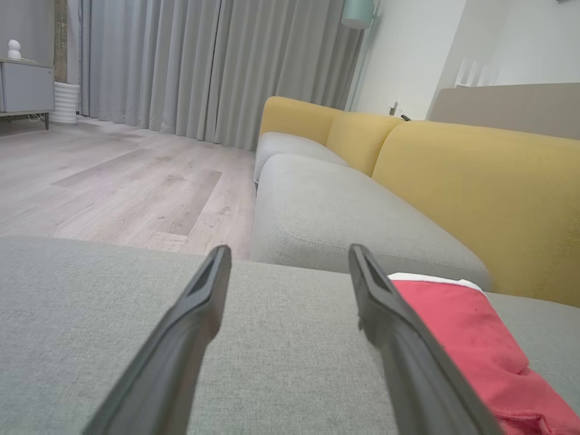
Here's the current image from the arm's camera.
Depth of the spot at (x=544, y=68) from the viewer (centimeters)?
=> 138.0cm from the camera.
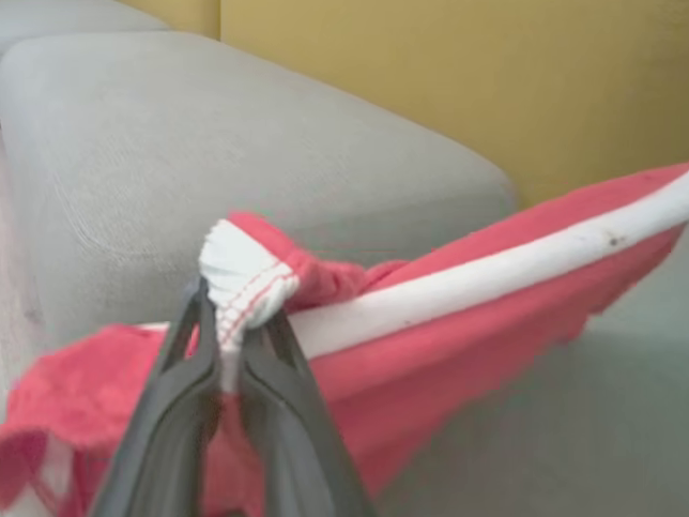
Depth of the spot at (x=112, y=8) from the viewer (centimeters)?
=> 166.3cm from the camera.
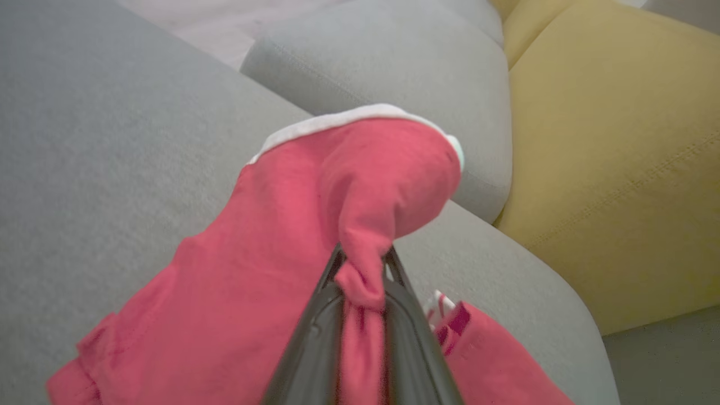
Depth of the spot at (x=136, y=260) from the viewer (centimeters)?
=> 16.0cm from the camera.
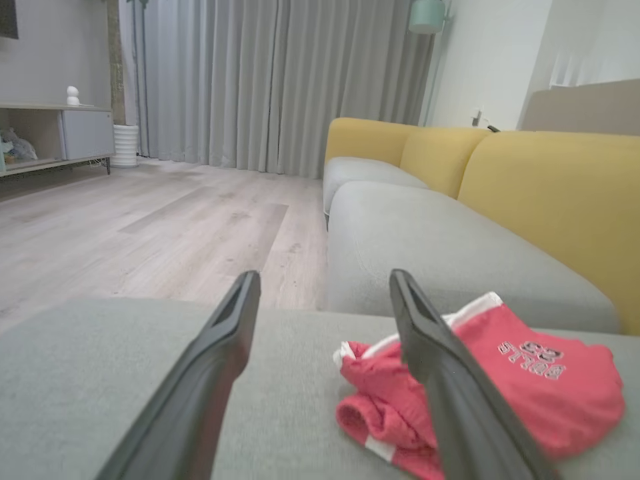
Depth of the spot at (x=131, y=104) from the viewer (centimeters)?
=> 326.9cm from the camera.
